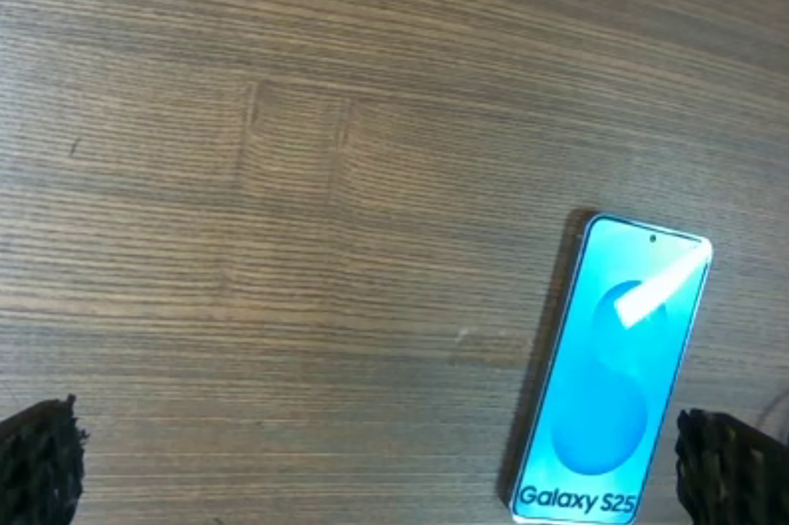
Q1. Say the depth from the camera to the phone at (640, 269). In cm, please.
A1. 29.5 cm.

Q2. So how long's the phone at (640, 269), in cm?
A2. 14.5 cm.

